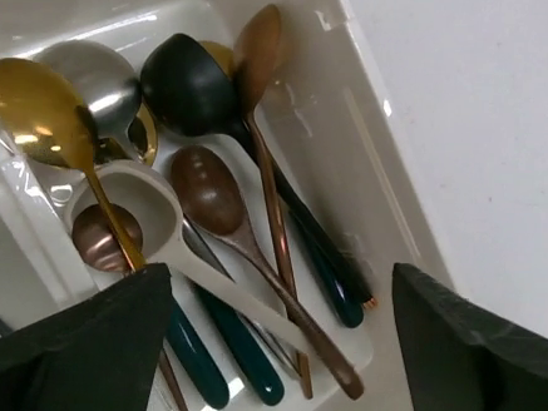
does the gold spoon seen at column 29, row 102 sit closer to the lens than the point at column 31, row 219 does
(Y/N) N.
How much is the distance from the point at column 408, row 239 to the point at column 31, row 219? 15.7cm.
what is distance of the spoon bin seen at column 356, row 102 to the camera 21.2cm.
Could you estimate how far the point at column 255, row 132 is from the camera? 23.8cm.
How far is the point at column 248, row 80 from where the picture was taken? 22.5cm.
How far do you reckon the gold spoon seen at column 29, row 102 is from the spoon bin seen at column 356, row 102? 13.5cm.
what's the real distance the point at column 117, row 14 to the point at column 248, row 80 7.5cm.
